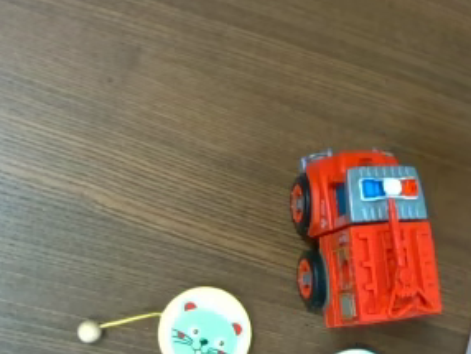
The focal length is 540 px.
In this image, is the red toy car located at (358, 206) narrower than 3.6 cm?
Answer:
No
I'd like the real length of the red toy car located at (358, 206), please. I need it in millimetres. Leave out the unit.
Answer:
89
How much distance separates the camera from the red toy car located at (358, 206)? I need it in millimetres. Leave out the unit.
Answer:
258
